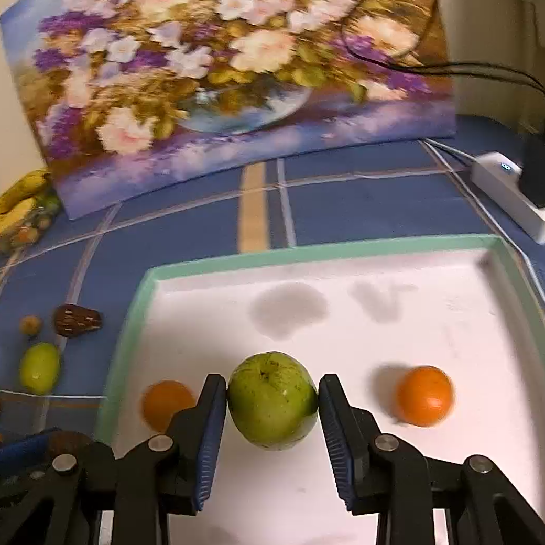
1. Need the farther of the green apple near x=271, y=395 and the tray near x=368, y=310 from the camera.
The tray lies farther out.
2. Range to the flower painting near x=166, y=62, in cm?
Close to 29.7 cm.
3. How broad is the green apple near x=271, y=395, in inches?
roughly 1.2 in
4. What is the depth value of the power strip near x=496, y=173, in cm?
Roughly 25.2 cm.
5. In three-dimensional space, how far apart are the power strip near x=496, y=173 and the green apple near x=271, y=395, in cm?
Around 32.1 cm, point to point.
